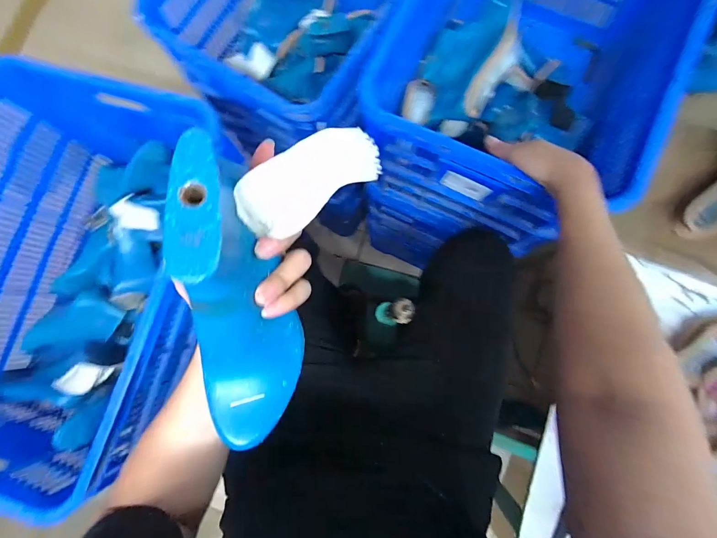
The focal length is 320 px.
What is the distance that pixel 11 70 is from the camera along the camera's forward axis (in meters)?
0.54

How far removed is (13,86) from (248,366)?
2.269 ft

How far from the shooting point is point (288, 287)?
257 mm

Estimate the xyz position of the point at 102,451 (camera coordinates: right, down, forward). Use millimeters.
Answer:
(-333, 237, 420)

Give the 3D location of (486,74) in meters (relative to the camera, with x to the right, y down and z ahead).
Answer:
(0.245, -0.371, 0.618)

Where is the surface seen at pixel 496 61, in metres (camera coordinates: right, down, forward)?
(0.261, -0.393, 0.613)

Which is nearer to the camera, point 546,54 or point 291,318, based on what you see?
point 291,318

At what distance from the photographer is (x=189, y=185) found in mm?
190

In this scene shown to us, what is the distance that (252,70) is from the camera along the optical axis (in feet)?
2.51

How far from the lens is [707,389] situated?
490 millimetres

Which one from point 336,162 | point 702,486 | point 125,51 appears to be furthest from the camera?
point 125,51

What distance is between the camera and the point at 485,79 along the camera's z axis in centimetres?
62.0

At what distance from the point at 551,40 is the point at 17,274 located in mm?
1316

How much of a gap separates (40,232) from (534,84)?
109.1 centimetres

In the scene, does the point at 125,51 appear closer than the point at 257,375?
No

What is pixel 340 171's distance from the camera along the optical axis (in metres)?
0.21

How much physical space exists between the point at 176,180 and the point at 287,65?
71.4cm

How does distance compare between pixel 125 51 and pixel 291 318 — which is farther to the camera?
pixel 125 51

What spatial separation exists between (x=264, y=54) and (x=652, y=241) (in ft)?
2.95

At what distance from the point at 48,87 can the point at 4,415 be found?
60.1cm

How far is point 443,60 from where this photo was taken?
70.7 cm

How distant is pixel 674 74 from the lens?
46.0cm

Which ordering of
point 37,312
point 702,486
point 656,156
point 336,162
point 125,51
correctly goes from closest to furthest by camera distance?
point 336,162, point 702,486, point 656,156, point 37,312, point 125,51
